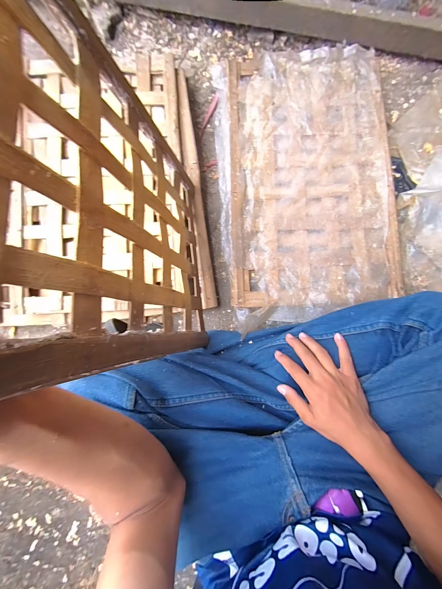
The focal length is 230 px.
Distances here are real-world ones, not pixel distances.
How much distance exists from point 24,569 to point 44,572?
43 mm

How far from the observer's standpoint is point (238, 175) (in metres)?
0.496

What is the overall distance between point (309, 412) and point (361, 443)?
69mm

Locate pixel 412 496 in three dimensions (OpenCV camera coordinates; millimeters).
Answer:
(226, 239, 277)

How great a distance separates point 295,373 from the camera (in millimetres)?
363

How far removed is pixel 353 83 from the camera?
0.522 m

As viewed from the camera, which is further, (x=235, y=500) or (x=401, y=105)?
(x=401, y=105)

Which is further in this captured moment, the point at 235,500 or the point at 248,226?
the point at 248,226

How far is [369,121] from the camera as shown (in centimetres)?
51.4

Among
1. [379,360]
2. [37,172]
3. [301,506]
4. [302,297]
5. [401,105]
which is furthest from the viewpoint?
[401,105]

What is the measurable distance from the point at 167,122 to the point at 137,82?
0.115 metres

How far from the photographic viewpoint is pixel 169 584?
0.229m

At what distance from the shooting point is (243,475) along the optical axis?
333mm

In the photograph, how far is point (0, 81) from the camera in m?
0.145

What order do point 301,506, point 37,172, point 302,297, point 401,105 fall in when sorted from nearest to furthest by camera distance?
point 37,172 → point 301,506 → point 302,297 → point 401,105

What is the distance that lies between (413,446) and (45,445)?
1.449 ft

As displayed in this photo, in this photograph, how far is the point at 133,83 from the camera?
1.696 feet

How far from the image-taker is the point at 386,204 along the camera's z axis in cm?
49.4

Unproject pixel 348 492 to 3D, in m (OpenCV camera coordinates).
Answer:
(0.171, 0.265, 0.314)

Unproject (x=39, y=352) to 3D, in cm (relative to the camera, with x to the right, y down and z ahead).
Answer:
(-11.3, 3.6, 14.5)

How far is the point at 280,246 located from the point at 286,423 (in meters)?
0.330

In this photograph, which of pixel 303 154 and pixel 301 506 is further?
pixel 303 154

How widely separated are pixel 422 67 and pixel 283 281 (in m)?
0.667
